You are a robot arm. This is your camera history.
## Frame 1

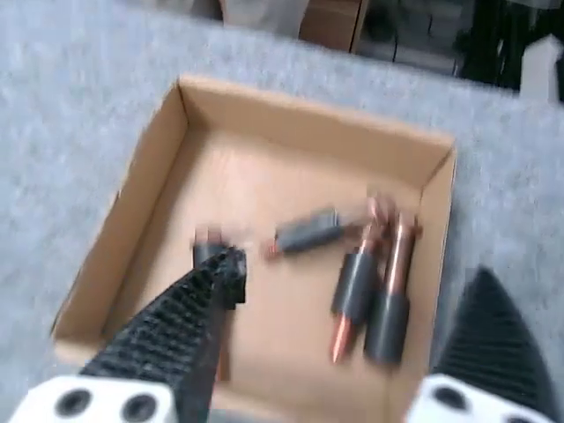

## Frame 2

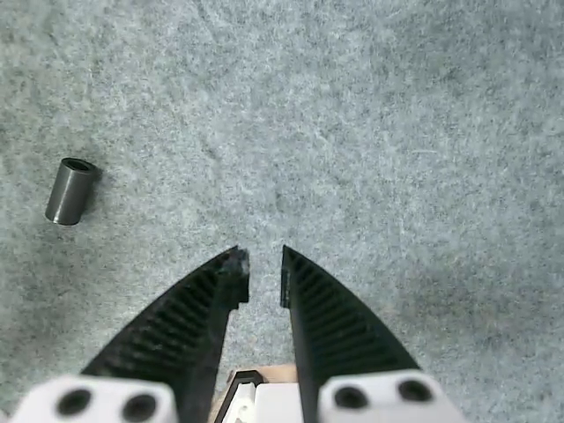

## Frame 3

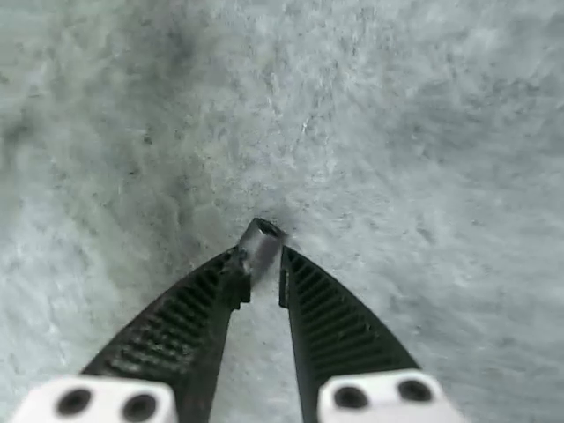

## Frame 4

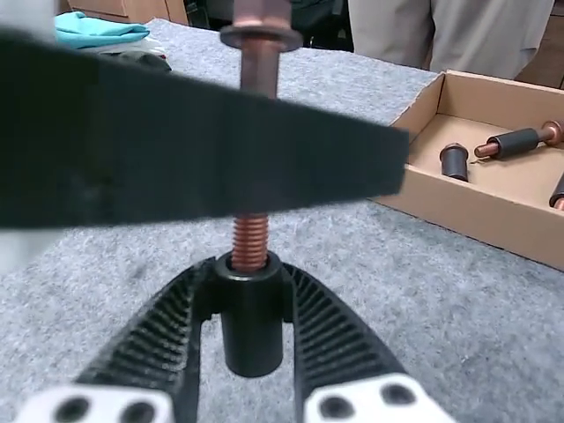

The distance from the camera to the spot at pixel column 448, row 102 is 0.369 meters.
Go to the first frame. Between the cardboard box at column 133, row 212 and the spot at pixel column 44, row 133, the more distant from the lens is the spot at pixel column 44, row 133.
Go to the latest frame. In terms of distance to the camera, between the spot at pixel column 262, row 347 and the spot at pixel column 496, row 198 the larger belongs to the spot at pixel column 496, row 198.
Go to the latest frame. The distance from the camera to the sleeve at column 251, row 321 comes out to 0.120 meters.
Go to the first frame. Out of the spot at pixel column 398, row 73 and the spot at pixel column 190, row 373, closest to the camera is the spot at pixel column 190, row 373.
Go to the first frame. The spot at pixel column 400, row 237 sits 0.209 meters from the camera.
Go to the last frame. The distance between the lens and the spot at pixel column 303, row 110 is 0.099 meters.
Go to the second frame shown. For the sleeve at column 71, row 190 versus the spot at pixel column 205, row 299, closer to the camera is the spot at pixel column 205, row 299.
